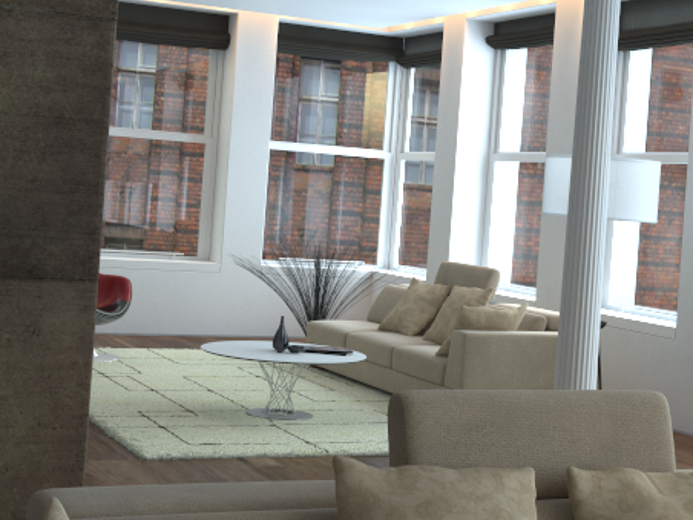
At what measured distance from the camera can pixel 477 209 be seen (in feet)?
39.1

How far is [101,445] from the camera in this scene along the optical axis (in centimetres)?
720

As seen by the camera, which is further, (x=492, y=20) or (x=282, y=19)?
(x=282, y=19)

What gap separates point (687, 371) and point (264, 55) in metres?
5.51

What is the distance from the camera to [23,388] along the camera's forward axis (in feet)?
17.0

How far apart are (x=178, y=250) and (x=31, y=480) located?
25.1 feet

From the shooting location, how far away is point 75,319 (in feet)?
17.2

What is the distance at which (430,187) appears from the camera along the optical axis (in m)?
12.9

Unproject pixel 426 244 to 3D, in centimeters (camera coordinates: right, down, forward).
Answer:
(77, -15, 1295)

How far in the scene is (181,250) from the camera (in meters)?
12.8

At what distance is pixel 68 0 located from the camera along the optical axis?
513cm

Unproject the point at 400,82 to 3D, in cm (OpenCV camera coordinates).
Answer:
(55, -179, 1358)

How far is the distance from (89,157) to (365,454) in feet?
9.33

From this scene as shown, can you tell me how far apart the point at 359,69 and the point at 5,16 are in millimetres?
8570

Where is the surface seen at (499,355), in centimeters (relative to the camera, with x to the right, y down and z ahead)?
(97, 60, 865)

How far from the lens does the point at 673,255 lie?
9.53 m

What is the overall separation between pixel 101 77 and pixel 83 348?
1041 mm

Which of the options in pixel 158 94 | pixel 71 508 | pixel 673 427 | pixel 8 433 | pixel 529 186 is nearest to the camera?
pixel 71 508

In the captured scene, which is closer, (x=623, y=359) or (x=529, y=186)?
(x=623, y=359)

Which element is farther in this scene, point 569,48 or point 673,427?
point 569,48

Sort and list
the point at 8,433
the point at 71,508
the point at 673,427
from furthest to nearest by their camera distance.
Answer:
the point at 673,427
the point at 8,433
the point at 71,508

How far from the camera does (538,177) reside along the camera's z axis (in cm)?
1118

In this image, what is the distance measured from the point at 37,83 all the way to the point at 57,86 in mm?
74
